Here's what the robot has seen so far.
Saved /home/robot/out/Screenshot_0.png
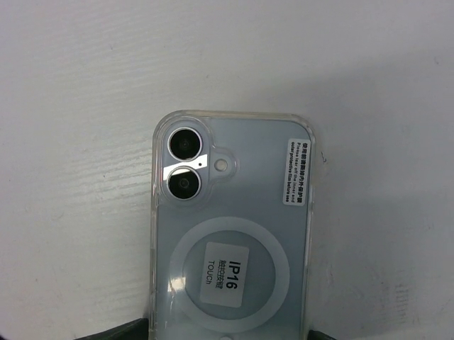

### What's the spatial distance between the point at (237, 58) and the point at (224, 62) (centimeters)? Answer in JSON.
{"estimate_cm": 0.5}

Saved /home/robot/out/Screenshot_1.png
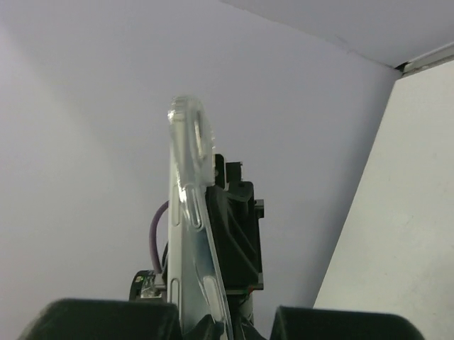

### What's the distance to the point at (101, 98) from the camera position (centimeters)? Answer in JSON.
{"estimate_cm": 48.6}

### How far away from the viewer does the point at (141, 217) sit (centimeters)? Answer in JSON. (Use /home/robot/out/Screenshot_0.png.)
{"estimate_cm": 12.3}

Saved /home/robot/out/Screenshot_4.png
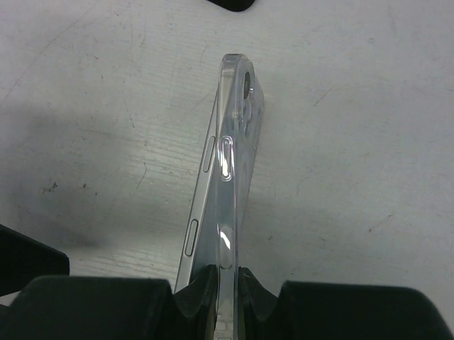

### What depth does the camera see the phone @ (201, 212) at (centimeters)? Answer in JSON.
{"estimate_cm": 12.3}

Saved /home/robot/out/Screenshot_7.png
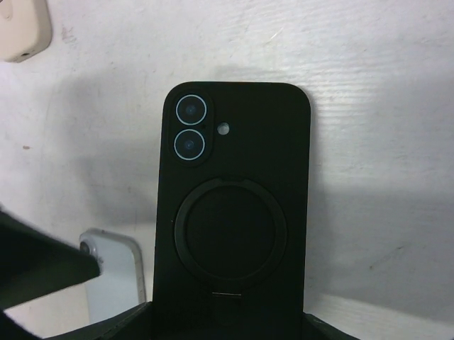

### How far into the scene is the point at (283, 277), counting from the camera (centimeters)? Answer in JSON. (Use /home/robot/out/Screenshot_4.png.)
{"estimate_cm": 19.4}

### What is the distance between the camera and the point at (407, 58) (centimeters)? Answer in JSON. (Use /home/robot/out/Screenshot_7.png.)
{"estimate_cm": 10.6}

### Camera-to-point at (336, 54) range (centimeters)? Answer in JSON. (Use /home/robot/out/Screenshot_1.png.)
{"estimate_cm": 52.7}

